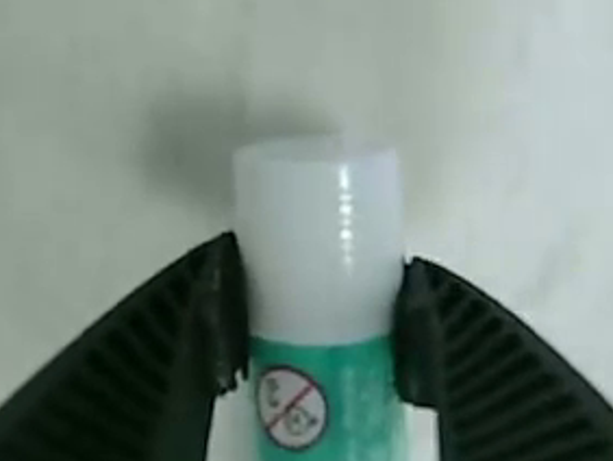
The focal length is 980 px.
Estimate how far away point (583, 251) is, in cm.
14.5
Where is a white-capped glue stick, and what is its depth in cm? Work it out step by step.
Location: (316, 214)
Edges: (254, 400), (395, 397)
Apparent size = √((395 − 254)² + (400 − 397)²) = 141 px
True size ≈ 1.9 cm
Depth = focal length × true size ÷ apparent size = 980 × 1.9 ÷ 141 = 13.2 cm
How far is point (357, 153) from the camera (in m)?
0.125
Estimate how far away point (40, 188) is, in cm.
13.9
